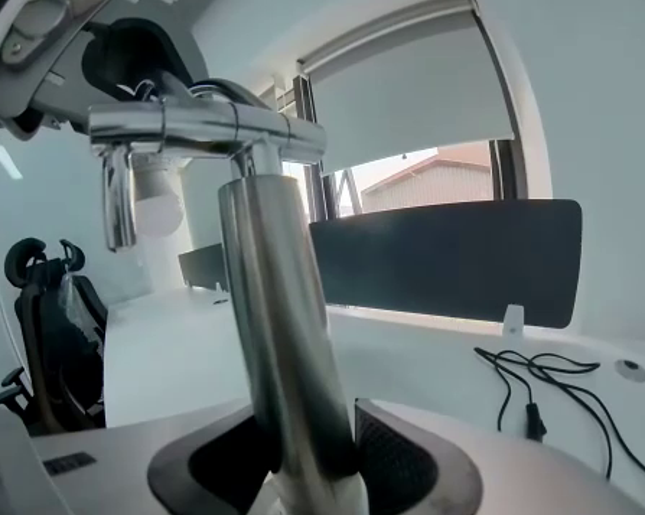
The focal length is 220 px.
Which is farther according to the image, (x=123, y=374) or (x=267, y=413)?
(x=123, y=374)

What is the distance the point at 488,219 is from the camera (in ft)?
1.154

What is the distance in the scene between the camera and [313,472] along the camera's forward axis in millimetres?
62

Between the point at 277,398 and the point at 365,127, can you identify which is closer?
the point at 277,398

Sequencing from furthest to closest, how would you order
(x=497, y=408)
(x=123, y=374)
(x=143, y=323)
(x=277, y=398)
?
(x=143, y=323), (x=123, y=374), (x=497, y=408), (x=277, y=398)

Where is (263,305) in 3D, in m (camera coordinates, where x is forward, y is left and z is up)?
(0.068, 0.019, -0.015)

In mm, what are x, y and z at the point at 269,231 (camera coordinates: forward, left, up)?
(71, 17, 9)

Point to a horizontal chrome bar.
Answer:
(201, 126)

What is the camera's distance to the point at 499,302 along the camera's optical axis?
0.352 meters

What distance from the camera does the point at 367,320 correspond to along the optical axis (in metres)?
0.512

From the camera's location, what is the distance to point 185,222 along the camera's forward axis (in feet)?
5.656

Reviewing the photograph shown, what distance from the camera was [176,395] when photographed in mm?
271

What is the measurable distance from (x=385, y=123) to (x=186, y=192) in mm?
1579

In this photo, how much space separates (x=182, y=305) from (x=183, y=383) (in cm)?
75.2

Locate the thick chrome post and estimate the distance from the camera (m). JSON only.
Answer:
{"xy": [282, 319], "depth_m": 0.068}

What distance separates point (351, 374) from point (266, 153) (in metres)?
0.326

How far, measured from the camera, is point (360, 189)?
1085mm

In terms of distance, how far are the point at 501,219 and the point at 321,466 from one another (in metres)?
0.454

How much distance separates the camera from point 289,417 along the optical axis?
6.3 centimetres
